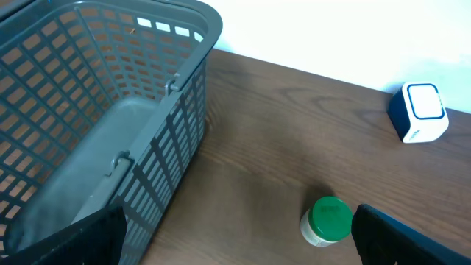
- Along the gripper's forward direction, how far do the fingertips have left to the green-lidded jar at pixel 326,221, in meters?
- 0.202 meters
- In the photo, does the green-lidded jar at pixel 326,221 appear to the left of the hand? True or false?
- false
